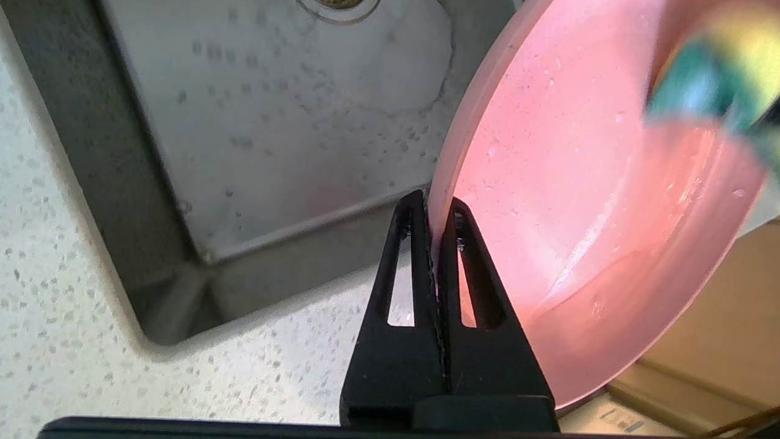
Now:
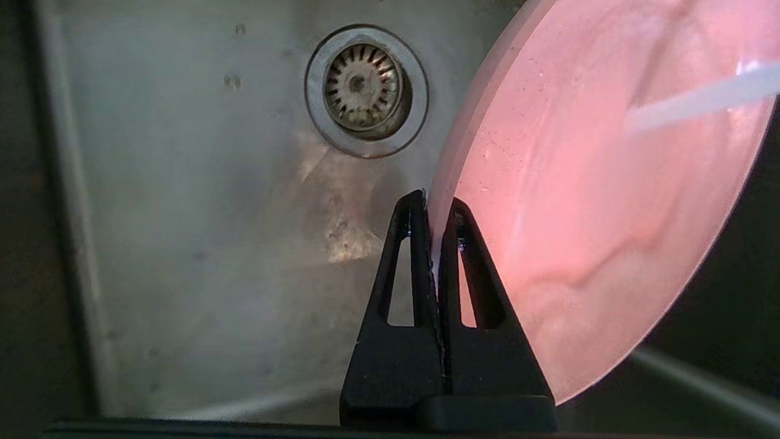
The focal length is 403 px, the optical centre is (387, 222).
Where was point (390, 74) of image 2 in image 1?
out of view
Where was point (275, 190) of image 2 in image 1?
[271, 63]
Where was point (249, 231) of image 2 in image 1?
[258, 96]
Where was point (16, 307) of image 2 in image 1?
[115, 119]
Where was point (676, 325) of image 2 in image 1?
hidden
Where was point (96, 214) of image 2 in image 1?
[142, 95]
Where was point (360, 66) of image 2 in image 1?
out of view
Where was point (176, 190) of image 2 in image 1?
[196, 71]
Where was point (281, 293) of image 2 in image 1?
[295, 142]
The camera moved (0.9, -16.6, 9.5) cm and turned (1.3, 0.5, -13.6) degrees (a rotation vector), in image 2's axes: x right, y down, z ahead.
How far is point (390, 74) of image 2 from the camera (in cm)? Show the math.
In image 1: out of view, so can't triangulate
Estimated depth ~ 39.7 cm
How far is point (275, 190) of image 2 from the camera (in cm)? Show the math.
In image 1: (271, 63)
Lens distortion: small
Without the rotation = (271, 63) rotated by (-1.3, -0.5, 13.6) degrees = (308, 50)
Disparity in y = 50 - 190 = -140 px
Pixels from centre = 50 - 222 = -172 px
Depth = (focal length * move down - pixels from centre * move ahead) / disparity = (403 * (-16.6) - (-172) * 9.5) / (-140) = (-6689.8 - (-1634)) / (-140) = -5055.8 / (-140) = 36.1 cm
